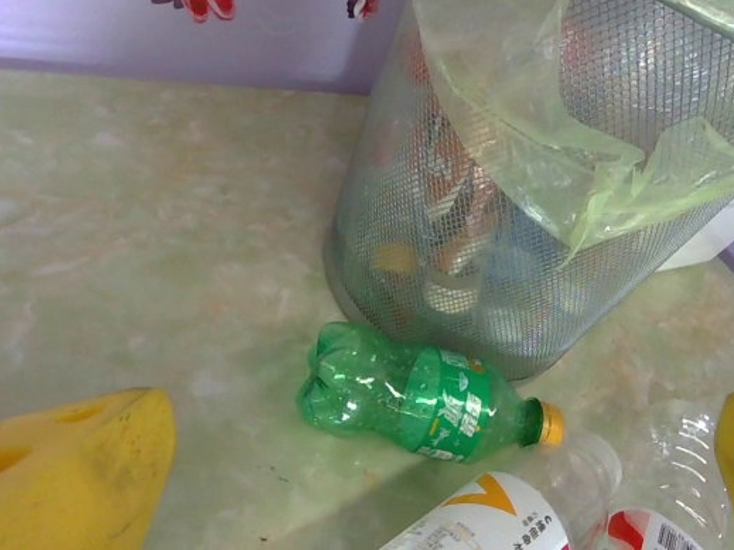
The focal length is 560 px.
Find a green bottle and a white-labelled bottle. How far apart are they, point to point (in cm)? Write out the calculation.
Green bottle: at (443, 405), depth ~ 30.4 cm
White-labelled bottle: at (546, 499), depth ~ 28.6 cm
Gap across the image ~ 6.8 cm
Depth gap = 30.4 - 28.6 = 1.8 cm
Total distance = sqrt(gap across the image**2 + depth gap**2) = sqrt(6.8**2 + 1.8**2) = 7.0 cm
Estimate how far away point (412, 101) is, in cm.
30.0
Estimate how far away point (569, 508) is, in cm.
28.8
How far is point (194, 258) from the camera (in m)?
0.373
